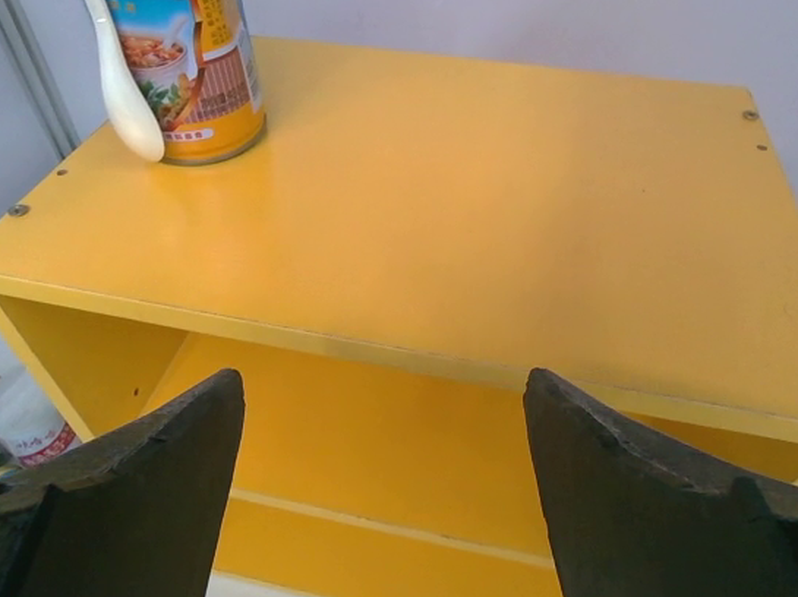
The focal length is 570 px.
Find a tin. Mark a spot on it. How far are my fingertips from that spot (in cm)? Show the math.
Where the fingertips would meet: at (382, 379), depth ≈ 14.9 cm
Tin: at (177, 18), depth ≈ 22.5 cm
Forward = object depth - fingertip depth = 22.5 - 14.9 = 7.6 cm
Right of the fingertips ≈ -8.2 cm
Down from the fingertips ≈ -13.4 cm
Total distance = √(forward² + right² + down²) = √(7.6² + (-8.2)² + (-13.4)²) = 17.5 cm
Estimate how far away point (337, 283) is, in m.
0.223
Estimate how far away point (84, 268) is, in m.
0.228
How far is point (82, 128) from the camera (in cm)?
87.6
